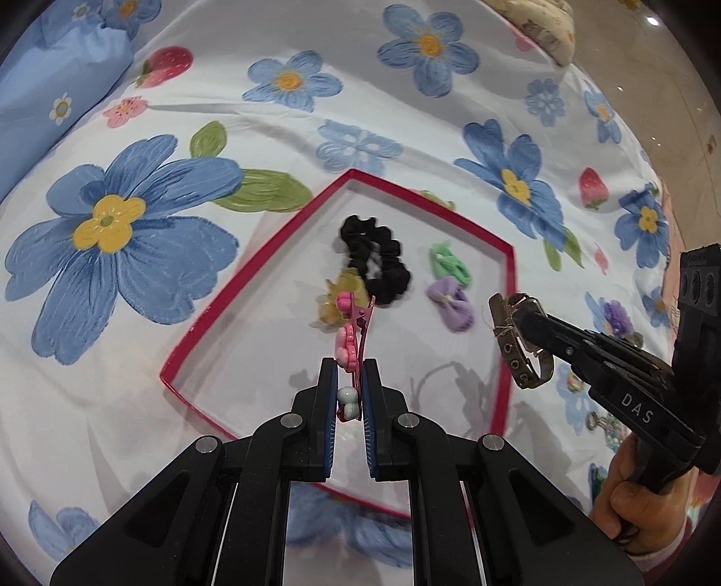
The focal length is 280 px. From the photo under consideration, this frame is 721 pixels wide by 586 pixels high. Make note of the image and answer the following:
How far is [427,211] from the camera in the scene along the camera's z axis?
30.3 centimetres

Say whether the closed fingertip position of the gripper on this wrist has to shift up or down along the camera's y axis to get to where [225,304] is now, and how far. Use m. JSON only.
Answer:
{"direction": "up", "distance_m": 0.030}

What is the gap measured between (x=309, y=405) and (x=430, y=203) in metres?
0.272

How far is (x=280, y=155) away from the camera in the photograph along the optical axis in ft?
0.975

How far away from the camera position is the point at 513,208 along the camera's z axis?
1.234ft

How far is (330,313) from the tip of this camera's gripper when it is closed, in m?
0.076

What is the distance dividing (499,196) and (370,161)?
212 millimetres

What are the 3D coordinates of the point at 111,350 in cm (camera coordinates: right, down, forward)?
(-16.2, 3.7, 13.7)

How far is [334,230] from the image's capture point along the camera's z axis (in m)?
0.268

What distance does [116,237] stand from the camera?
0.603 feet

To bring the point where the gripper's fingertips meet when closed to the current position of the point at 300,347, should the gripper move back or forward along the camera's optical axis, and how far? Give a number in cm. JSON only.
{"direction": "forward", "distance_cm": 6.2}

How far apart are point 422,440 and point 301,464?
35 mm

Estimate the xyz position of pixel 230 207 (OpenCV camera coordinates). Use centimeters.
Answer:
(-11.1, -8.4, 23.6)

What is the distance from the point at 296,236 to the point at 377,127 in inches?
9.67

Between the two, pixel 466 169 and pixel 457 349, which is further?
pixel 466 169

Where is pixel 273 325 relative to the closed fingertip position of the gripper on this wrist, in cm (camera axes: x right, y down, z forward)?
(-5.4, -1.4, 6.6)

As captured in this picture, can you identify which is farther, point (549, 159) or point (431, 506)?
point (549, 159)

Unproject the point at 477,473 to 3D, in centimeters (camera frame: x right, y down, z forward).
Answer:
(3.7, 5.1, 6.2)

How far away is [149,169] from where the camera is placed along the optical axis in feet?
0.748

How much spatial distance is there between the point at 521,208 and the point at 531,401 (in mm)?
320

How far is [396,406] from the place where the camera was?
3.44 inches

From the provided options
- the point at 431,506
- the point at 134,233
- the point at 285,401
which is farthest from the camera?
the point at 134,233

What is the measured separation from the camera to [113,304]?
15.4cm

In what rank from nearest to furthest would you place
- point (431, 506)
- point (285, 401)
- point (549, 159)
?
point (431, 506)
point (285, 401)
point (549, 159)

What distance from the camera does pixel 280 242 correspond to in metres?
0.223

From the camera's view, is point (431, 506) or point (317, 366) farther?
point (317, 366)

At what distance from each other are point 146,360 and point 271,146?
0.278m
